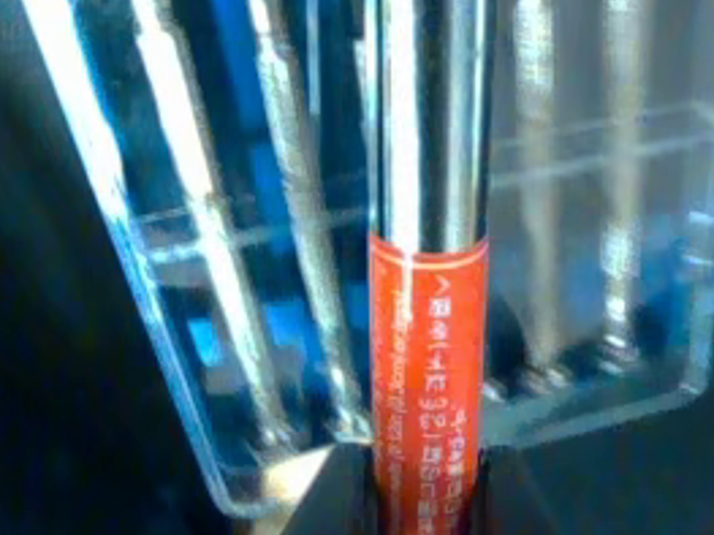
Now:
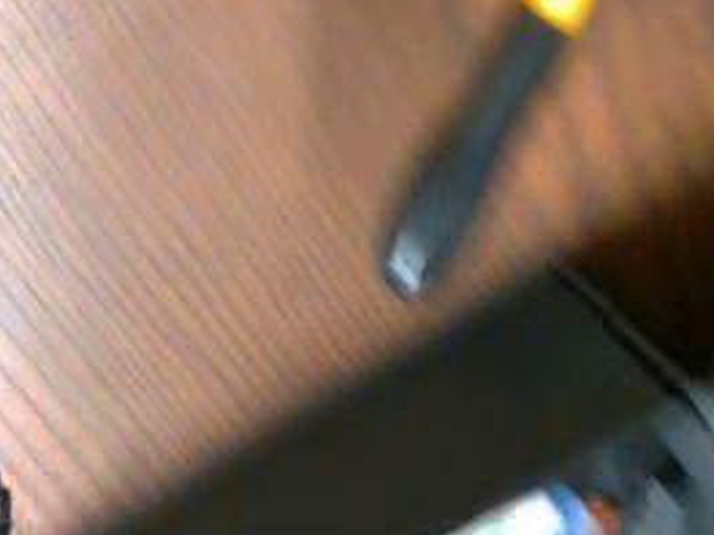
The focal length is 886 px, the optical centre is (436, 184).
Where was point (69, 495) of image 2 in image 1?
out of view
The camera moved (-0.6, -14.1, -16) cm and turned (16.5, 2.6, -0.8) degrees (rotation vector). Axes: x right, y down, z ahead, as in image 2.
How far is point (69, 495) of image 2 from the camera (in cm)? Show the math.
Same point in image 1: out of view, so can't triangulate
Depth by eye ≈ 23.0 cm
